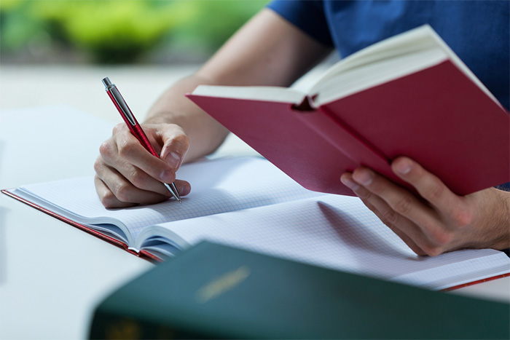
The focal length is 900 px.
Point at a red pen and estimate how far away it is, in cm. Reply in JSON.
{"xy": [135, 127], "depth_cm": 82.3}
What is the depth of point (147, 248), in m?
0.71
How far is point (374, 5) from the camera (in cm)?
113.4
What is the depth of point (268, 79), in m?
1.22
